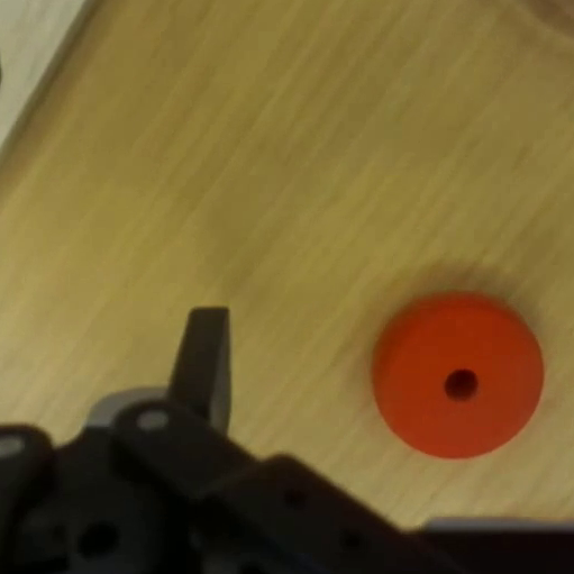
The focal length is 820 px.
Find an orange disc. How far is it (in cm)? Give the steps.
Position in the image: (456, 353)
Edges: (373, 375), (543, 375)
Apparent span = 543 - 373 = 170 px
Real span ~ 3.7 cm
Depth = focal length * real span / apparent span = 820 * 3.7 / 170 = 17.8 cm
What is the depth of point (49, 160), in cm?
16.9
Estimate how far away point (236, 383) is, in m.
0.184
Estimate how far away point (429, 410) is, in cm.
17.8
